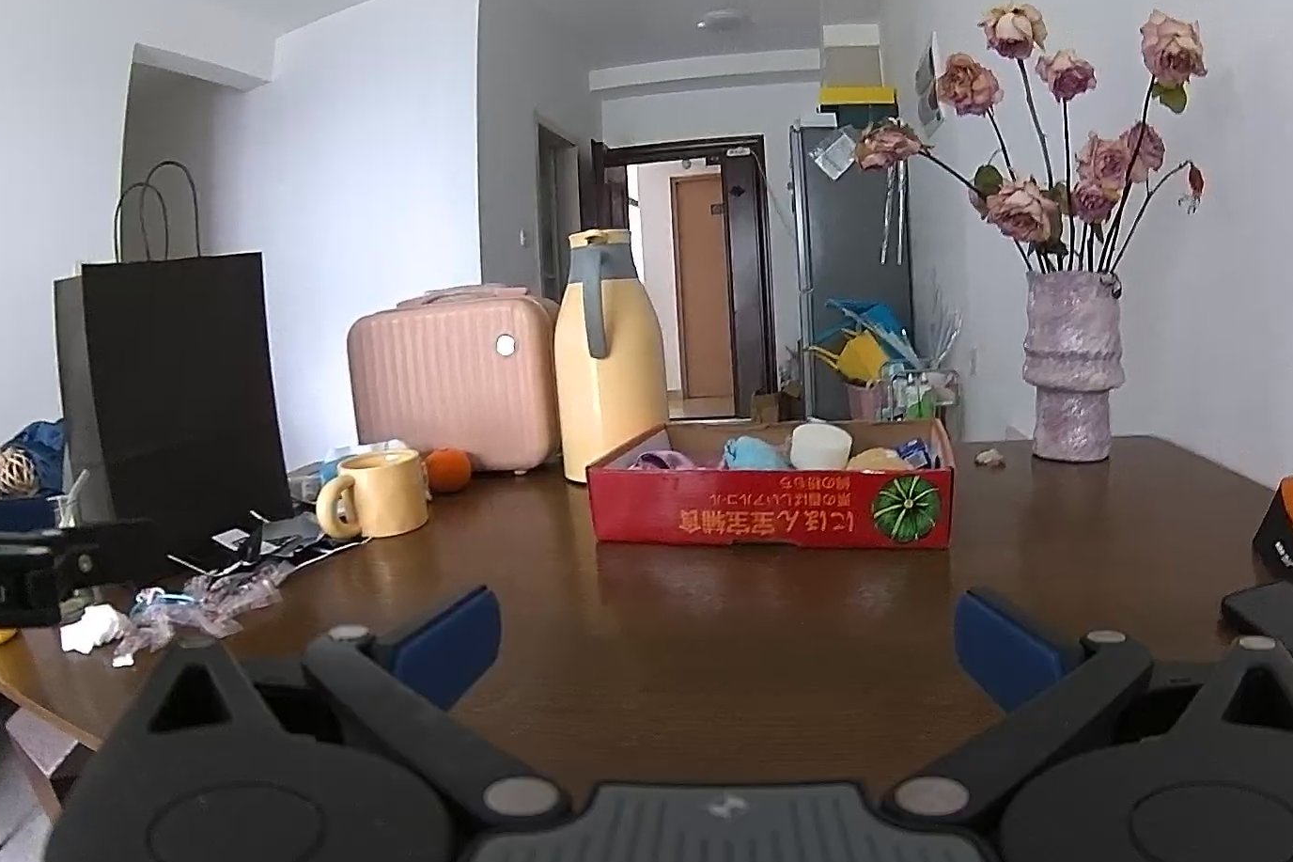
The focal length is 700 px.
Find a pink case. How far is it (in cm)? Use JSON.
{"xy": [433, 373], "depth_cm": 88.9}
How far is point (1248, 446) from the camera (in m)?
0.693
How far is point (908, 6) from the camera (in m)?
2.610
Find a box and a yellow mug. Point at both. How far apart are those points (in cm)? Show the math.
Box: at (840, 509), depth ~ 59.0 cm
Yellow mug: at (376, 496), depth ~ 67.0 cm
Gap across the image ~ 46.7 cm
Depth gap = 67.0 - 59.0 = 8.0 cm
Total distance = sqrt(gap across the image**2 + depth gap**2) = sqrt(46.7**2 + 8.0**2) = 47.4 cm
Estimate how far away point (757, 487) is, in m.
0.600
